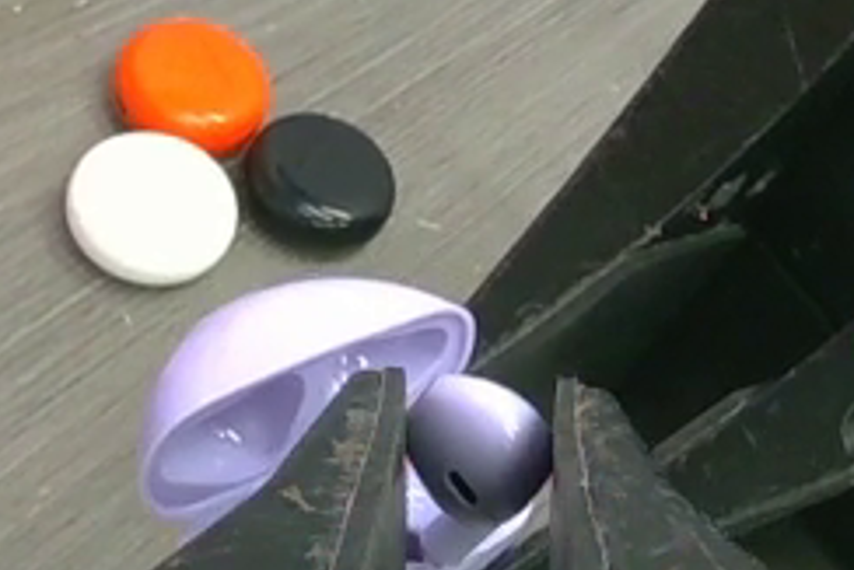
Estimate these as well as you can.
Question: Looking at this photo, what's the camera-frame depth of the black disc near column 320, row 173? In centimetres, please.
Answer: Roughly 42.9 cm

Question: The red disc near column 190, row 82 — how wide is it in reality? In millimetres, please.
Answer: Roughly 49 mm

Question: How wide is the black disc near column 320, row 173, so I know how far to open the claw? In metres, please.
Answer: Roughly 0.048 m

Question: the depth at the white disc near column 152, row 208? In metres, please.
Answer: Roughly 0.399 m

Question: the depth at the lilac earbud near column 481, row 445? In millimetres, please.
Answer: Roughly 138 mm

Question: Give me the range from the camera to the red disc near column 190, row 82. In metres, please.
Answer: Roughly 0.428 m

